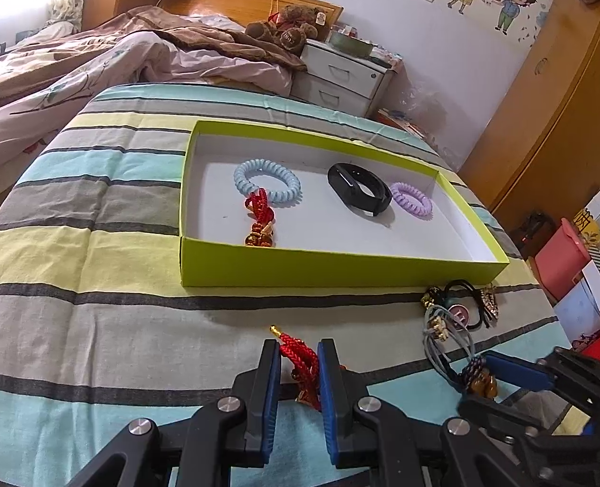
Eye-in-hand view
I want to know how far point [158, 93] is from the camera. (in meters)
0.332 meters
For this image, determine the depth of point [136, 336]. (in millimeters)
118 millimeters
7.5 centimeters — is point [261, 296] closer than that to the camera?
No
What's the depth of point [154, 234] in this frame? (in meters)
0.164 meters
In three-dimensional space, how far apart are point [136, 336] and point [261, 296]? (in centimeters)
7.1 centimeters
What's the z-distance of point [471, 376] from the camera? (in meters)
0.144 meters
